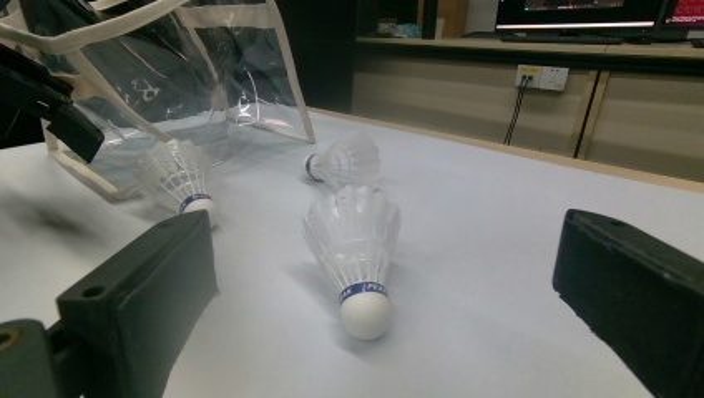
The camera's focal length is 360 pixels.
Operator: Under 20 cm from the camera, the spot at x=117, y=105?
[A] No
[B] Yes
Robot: A
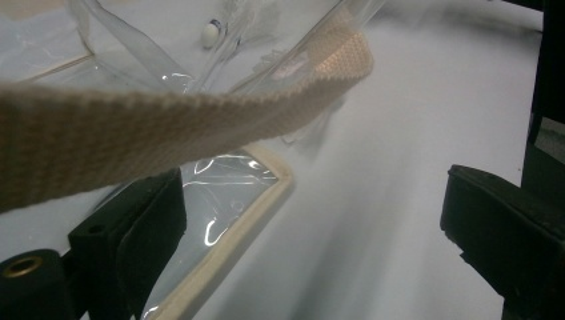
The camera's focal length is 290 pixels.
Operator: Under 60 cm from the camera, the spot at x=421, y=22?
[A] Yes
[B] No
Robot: A
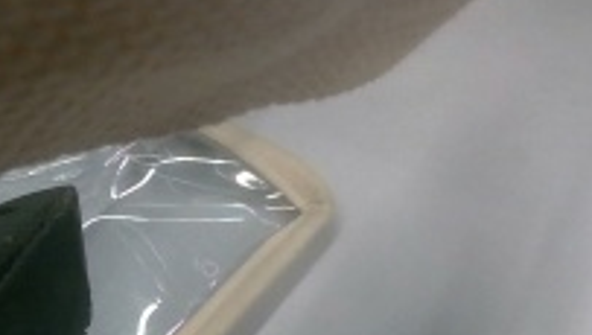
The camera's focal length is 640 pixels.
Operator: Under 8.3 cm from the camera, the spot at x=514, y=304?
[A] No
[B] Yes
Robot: A
